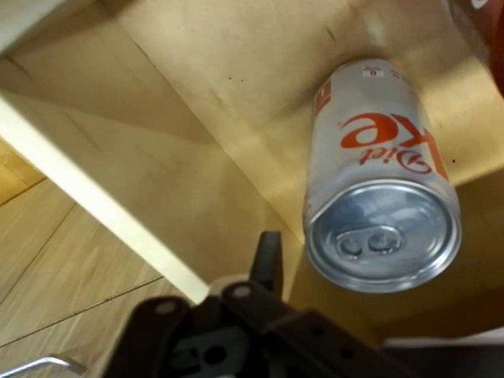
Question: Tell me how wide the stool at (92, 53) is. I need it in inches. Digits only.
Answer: Can't see any stool

